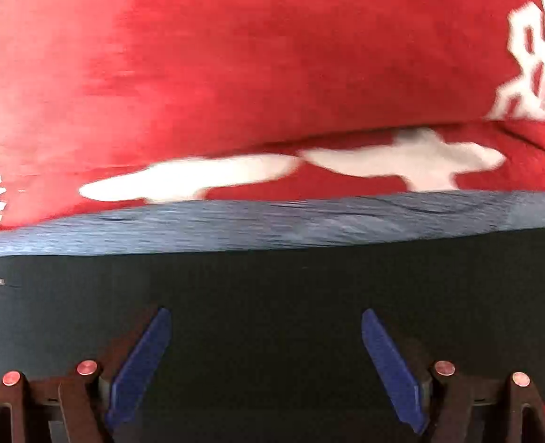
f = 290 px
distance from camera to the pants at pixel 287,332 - 6.4 inches
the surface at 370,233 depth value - 7.1 inches
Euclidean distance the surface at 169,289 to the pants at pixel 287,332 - 3.1 inches
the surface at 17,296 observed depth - 7.0 inches
